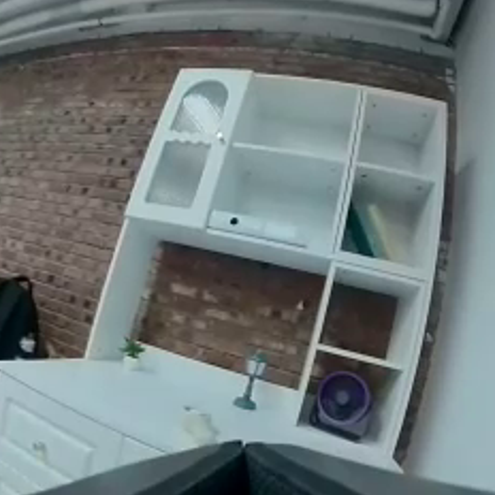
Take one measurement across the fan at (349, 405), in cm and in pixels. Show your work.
Real size: about 16.4 cm
Opposite edges: (315, 393), (369, 413)
Size in the image = sqrt((369 - 315)^2 + (413 - 393)^2) = 58 px
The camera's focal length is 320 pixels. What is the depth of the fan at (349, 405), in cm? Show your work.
Depth = focal length * real size / size in the image = 320 * 16.4 / 58 = 90.5 cm
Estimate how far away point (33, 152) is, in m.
1.683
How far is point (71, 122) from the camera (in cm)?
166.3
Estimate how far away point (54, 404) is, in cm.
62.1
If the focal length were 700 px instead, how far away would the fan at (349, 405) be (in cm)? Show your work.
Depth = focal length * real size / size in the image = 700 * 16.4 / 58 = 197.9 cm
